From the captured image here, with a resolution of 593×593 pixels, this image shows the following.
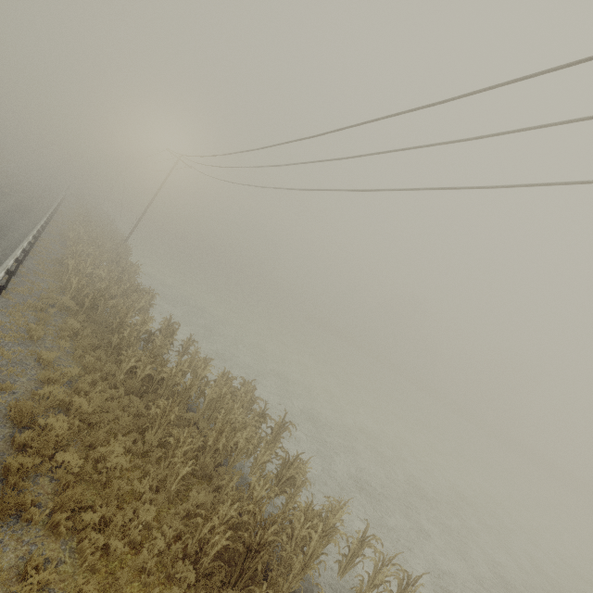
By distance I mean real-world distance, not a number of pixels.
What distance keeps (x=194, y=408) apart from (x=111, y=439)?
15.4ft

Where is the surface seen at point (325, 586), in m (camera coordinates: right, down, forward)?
(0.81, 8.10, 8.27)

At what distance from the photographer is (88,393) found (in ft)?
32.9

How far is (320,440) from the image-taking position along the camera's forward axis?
16.5m

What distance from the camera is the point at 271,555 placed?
750 cm

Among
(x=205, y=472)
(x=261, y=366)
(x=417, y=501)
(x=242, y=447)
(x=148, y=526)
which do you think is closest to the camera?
(x=148, y=526)

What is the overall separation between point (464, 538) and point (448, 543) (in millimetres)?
1902

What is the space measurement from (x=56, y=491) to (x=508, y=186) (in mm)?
12330

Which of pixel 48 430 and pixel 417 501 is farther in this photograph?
pixel 417 501

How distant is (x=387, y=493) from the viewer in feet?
49.0

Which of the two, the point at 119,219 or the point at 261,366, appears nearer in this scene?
the point at 261,366

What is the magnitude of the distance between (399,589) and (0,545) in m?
9.14

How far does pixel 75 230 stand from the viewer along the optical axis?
25438 millimetres

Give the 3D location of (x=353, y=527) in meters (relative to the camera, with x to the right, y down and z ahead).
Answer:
(2.16, 8.75, 11.22)

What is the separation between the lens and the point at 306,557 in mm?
7793

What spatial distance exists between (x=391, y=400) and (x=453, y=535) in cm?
2438

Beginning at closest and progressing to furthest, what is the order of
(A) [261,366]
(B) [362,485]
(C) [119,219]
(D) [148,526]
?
(D) [148,526]
(B) [362,485]
(A) [261,366]
(C) [119,219]

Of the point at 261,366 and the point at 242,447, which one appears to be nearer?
the point at 242,447

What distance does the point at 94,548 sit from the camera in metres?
6.02

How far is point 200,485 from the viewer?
29.9ft

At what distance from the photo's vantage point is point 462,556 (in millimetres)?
13219
